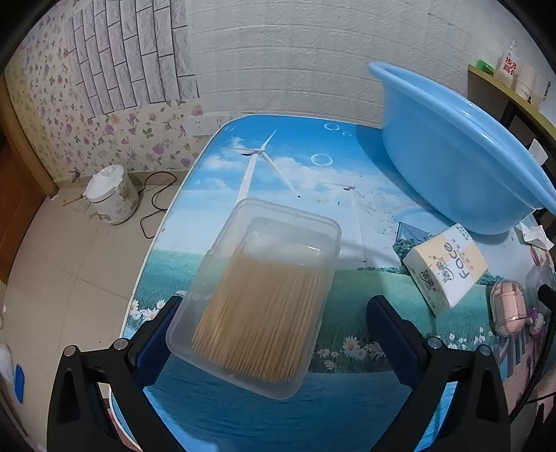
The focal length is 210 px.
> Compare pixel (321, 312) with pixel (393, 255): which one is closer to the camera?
Pixel (321, 312)
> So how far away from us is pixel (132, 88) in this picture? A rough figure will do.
0.53 meters
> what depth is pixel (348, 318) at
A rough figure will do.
0.11 meters
